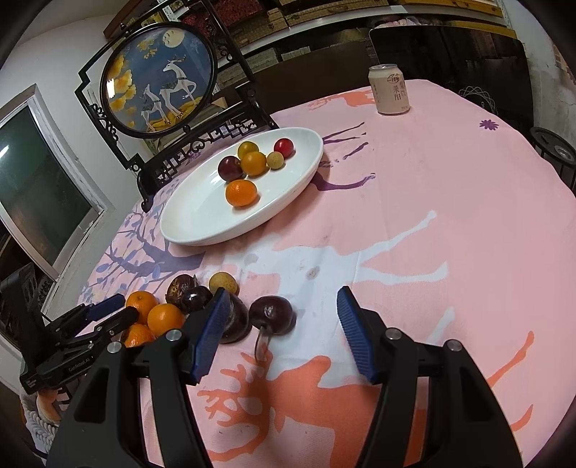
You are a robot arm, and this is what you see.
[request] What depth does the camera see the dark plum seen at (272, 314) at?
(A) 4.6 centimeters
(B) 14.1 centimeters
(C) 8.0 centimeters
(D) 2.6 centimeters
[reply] B
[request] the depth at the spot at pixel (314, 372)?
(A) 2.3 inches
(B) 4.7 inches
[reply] B
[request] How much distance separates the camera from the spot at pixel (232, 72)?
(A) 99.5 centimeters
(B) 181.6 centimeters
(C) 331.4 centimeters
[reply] A
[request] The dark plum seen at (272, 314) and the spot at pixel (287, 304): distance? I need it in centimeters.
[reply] 1.3 centimeters.
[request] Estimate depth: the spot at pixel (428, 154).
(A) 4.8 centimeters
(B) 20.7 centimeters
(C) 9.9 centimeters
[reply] B
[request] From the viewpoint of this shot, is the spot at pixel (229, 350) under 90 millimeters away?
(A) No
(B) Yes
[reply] A
